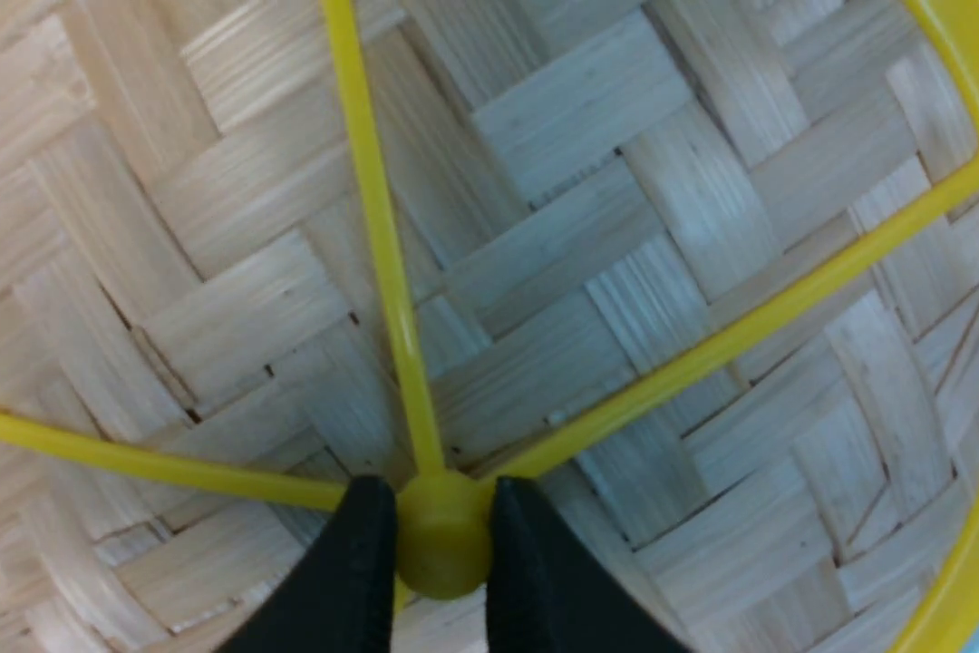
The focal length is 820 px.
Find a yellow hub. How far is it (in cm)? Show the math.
Position in the image: (443, 501)
Endpoints: (444, 472), (444, 599)
Apparent size = 599 - 472 = 127 px
Physical size ~ 1.9 cm
Depth = focal length * physical size / apparent size = 820 * 1.9 / 127 = 12.3 cm
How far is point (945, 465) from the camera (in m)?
0.14
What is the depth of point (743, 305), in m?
0.13
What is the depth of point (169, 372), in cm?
13.0
